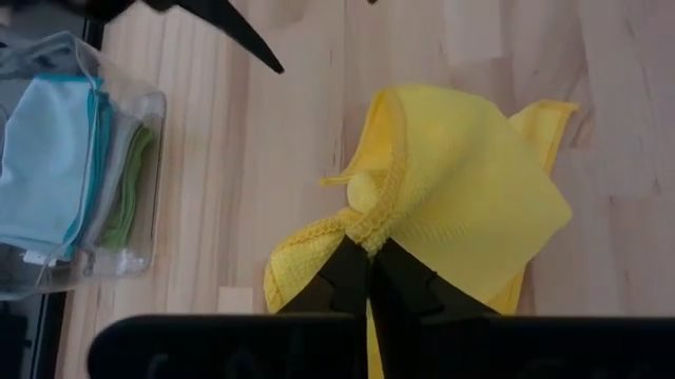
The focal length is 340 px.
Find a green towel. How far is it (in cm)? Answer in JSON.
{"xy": [116, 235], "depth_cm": 39.0}
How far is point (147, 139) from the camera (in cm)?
40.1
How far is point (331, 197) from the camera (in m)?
0.305
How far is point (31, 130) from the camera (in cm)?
35.6
